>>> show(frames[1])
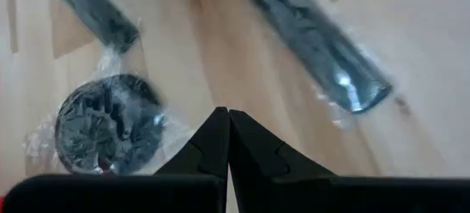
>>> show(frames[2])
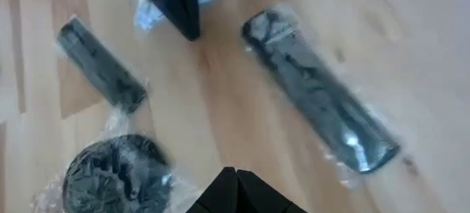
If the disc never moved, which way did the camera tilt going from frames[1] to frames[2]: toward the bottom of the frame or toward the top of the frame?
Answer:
toward the top of the frame
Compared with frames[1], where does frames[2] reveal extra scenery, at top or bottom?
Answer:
top
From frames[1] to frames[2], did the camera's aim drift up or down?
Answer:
up
